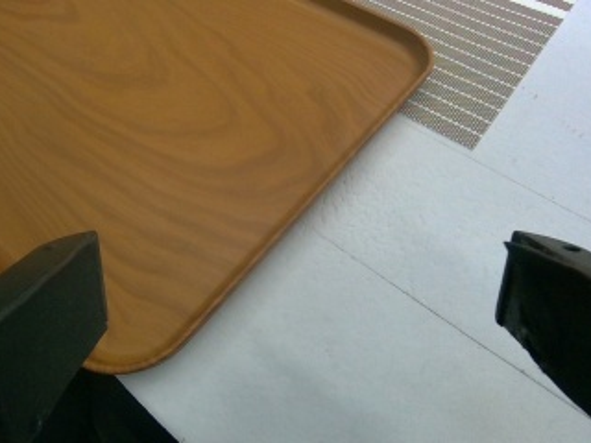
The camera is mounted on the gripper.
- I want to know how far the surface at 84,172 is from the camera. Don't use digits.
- Twenty-one centimetres
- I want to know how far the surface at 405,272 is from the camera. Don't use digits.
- Nineteen centimetres
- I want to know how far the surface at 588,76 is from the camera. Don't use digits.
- Twenty-seven centimetres
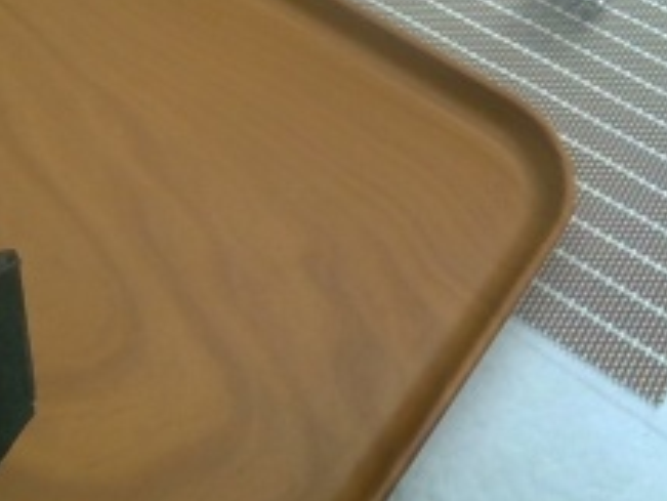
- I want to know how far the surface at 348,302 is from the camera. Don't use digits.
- Eighteen centimetres
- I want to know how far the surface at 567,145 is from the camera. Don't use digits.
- Twenty-one centimetres
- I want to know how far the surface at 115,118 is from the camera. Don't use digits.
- Twenty centimetres
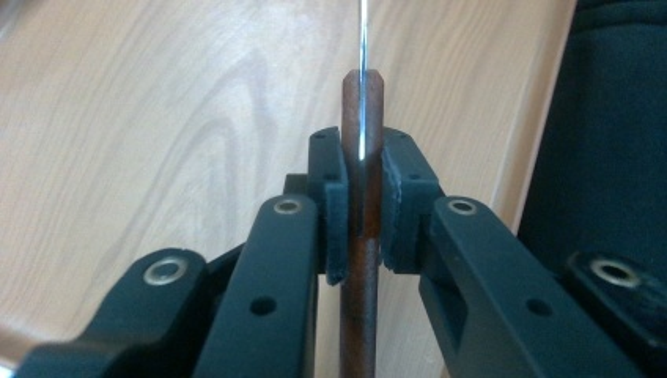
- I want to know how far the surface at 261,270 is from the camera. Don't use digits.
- Six centimetres
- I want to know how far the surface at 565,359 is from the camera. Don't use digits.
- Five centimetres
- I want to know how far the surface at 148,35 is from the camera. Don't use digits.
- Sixteen centimetres
